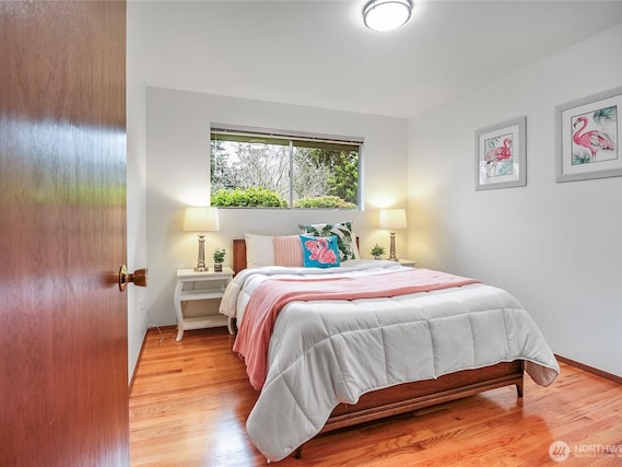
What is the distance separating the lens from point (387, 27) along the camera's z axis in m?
2.18

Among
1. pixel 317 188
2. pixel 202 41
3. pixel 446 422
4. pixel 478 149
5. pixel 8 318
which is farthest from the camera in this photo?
pixel 317 188

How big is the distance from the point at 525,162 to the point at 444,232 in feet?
3.76

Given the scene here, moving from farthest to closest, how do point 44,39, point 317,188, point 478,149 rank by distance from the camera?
point 317,188
point 478,149
point 44,39

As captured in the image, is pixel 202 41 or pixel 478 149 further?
pixel 478 149

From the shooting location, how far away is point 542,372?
2.03 m

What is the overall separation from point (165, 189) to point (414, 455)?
307 cm

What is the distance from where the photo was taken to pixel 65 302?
492 mm

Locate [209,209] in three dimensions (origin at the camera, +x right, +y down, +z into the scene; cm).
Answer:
(-102, -24, 319)

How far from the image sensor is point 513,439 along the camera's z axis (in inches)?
66.1

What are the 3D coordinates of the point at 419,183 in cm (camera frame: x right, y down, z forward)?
(140, -65, 424)

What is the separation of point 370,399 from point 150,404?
51.6 inches

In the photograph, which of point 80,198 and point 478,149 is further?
point 478,149

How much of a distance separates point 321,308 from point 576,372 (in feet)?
7.28

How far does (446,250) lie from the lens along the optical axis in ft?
12.6

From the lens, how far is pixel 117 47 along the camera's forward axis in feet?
2.67

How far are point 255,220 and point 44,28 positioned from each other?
322 cm

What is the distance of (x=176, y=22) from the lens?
2209mm

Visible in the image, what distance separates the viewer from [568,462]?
1.54 m

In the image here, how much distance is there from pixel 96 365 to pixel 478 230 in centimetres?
357

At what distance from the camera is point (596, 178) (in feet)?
8.11

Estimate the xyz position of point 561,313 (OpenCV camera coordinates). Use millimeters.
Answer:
(2049, 655, 2725)
